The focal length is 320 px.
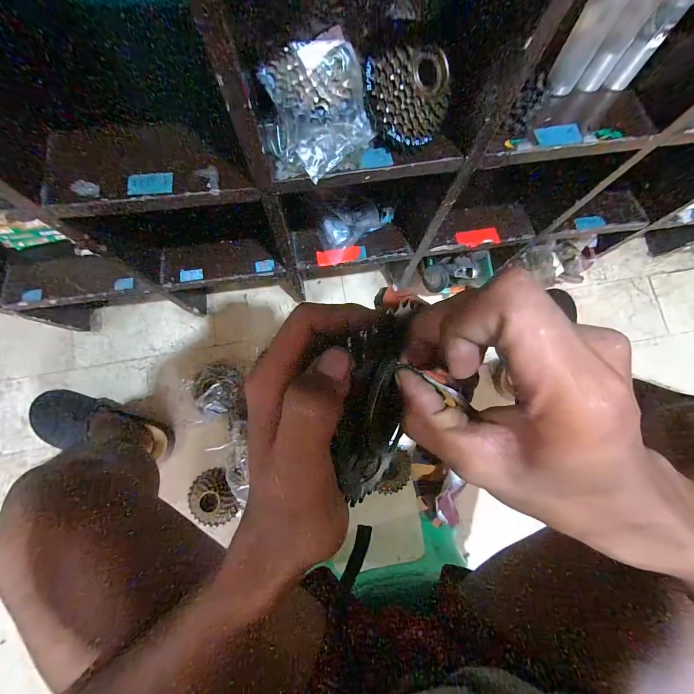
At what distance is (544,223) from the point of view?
0.53m

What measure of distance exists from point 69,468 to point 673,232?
117.7 centimetres

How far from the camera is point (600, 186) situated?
0.44 m

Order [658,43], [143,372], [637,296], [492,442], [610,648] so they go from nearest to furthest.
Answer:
[492,442], [610,648], [658,43], [143,372], [637,296]

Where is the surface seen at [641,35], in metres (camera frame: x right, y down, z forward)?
(0.299, -0.316, 0.322)

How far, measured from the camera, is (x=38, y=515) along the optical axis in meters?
0.22

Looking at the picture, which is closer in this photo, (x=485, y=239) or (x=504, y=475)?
(x=504, y=475)

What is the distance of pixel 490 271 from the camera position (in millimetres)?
671

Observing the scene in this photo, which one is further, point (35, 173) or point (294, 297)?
point (294, 297)

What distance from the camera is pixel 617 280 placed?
772 mm

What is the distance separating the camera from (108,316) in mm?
690

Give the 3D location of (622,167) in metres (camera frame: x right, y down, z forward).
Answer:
(0.347, -0.227, 0.400)

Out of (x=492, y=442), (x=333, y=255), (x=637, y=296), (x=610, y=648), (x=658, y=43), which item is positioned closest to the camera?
(x=492, y=442)

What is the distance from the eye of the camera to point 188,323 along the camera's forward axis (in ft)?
2.32

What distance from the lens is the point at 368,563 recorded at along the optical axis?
24.58 inches

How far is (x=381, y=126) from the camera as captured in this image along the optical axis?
1.026 ft

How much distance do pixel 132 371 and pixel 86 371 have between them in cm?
9.6

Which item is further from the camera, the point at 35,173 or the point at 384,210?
the point at 384,210

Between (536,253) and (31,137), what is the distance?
0.77 m

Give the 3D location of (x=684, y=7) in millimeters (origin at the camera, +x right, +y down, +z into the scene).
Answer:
(319, -321, 300)

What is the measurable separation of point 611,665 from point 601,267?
2.556 ft

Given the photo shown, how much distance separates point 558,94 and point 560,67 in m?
0.03

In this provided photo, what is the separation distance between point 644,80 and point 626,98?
0.066 ft
